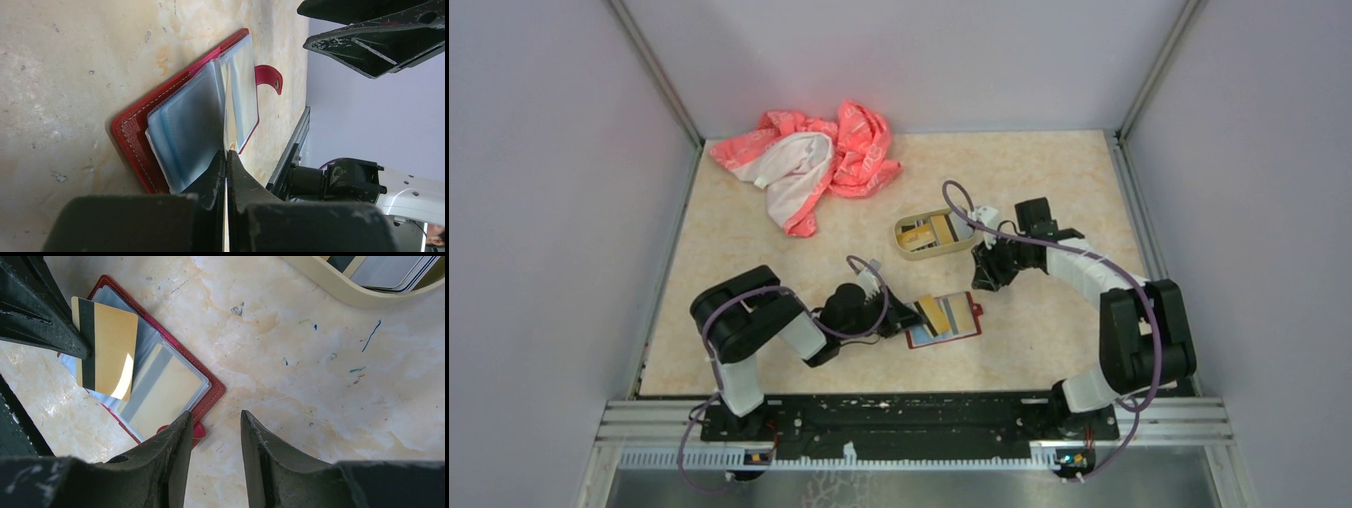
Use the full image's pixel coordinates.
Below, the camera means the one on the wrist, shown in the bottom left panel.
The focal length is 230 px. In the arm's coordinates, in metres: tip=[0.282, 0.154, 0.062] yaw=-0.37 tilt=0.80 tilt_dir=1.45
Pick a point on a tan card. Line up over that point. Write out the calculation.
Tan card: pixel (158, 390)
Spot straight below the gripper: (231, 402)
Error right in the image ≈ -0.067 m
Error up in the image ≈ 0.008 m
Image right, in the arm's axes = (cos(yaw), sin(yaw)) = (cos(-0.37), sin(-0.37)) = (0.932, -0.362)
Image up, in the arm's axes = (-sin(yaw), cos(yaw)) = (0.362, 0.932)
Move = error right × image right + error up × image up = -0.067 × (0.932, -0.362) + 0.008 × (0.362, 0.932) = (-0.060, 0.032) m
New position = tip + move = (0.282, 0.154) + (-0.060, 0.032) = (0.222, 0.186) m
Length of the move = √((-0.060)² + 0.032²) = 0.068 m
Already lined up (within 0.02 m)? 0.068 ≥ 0.02, so no
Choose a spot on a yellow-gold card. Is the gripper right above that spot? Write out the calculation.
Yellow-gold card: pixel (105, 347)
Spot straight below the gripper: (231, 402)
Error right in the image ≈ -0.108 m
Error up in the image ≈ 0.046 m
Image right, in the arm's axes = (cos(yaw), sin(yaw)) = (cos(-0.37), sin(-0.37)) = (0.932, -0.362)
Image up, in the arm's axes = (-sin(yaw), cos(yaw)) = (0.362, 0.932)
Move = error right × image right + error up × image up = -0.108 × (0.932, -0.362) + 0.046 × (0.362, 0.932) = (-0.084, 0.082) m
New position = tip + move = (0.282, 0.154) + (-0.084, 0.082) = (0.198, 0.236) m
Length of the move = √((-0.084)² + 0.082²) = 0.117 m
Lined up (within 0.02 m)? 0.117 ≥ 0.02, so no
